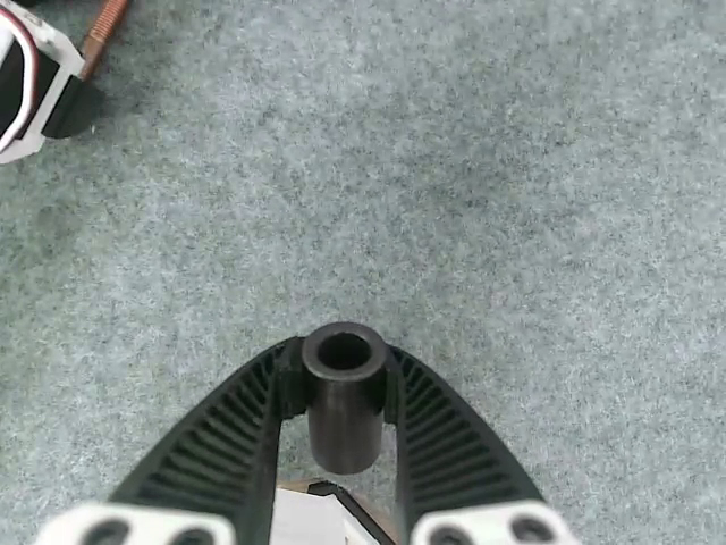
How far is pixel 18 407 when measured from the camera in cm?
23.8

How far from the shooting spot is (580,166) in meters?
0.265

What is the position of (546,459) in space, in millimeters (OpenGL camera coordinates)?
(88, -95, -262)

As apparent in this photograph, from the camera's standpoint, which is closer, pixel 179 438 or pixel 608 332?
pixel 179 438

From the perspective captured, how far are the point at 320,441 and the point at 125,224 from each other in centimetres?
16.5

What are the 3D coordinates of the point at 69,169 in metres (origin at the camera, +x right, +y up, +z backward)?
(-0.142, 0.048, -0.241)

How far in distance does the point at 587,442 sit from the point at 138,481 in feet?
0.789

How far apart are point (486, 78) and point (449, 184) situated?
2.23 inches

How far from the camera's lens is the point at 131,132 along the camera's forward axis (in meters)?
0.243

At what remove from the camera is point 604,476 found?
265 millimetres

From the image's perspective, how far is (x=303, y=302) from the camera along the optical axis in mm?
251

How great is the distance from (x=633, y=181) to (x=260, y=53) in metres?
0.200

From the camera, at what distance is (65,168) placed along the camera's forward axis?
24.0 cm

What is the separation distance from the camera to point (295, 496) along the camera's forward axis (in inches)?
9.37

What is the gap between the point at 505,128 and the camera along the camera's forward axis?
0.261 meters

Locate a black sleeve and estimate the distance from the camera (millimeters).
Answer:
[343, 397], 119 millimeters

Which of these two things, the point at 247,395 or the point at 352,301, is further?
the point at 352,301

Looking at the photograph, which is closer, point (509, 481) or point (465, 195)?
point (509, 481)
